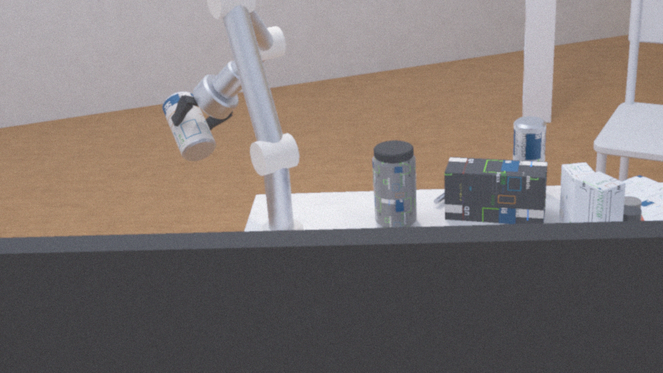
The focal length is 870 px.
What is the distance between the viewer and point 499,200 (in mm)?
1411

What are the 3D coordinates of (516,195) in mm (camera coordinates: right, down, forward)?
(296, 15, 1400)

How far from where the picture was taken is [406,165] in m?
1.384

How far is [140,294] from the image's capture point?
0.508 m

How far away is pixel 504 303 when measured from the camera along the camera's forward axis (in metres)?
0.495

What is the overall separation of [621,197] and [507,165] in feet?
1.154

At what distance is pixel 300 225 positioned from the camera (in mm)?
1390

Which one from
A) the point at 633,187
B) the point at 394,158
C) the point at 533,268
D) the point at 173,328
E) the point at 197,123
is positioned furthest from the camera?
the point at 197,123

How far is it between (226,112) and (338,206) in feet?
0.895

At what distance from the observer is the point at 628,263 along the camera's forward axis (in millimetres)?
479

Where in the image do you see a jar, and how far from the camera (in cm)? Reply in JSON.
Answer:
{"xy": [394, 184], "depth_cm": 139.2}

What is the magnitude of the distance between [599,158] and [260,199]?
4.676 feet

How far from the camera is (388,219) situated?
1421mm

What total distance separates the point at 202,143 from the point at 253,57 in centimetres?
32.9

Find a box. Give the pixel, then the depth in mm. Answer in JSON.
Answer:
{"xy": [495, 190], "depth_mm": 1406}

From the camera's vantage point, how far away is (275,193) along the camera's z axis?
134.6 cm

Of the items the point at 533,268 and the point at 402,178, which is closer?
the point at 533,268

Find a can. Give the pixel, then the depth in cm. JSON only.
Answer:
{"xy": [190, 130], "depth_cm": 160.1}

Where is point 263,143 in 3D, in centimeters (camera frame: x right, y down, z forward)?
(-10.3, -6.4, 131.5)
